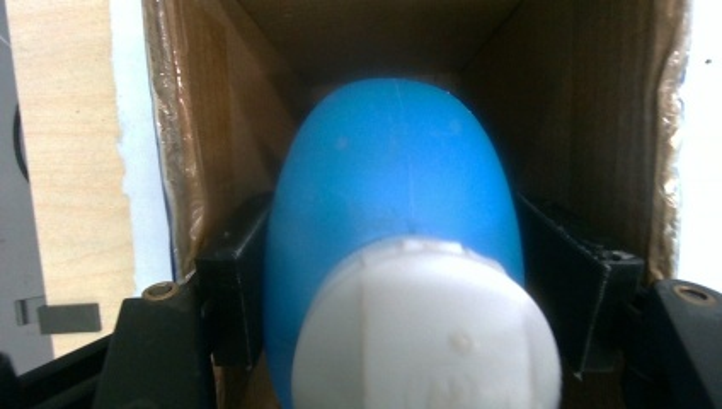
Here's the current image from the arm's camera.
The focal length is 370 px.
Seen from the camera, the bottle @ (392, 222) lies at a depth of 2.7 inches.
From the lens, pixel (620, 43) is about 3.1 inches away.
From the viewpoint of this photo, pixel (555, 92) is 4.2 inches away.
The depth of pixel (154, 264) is 10.0 inches.
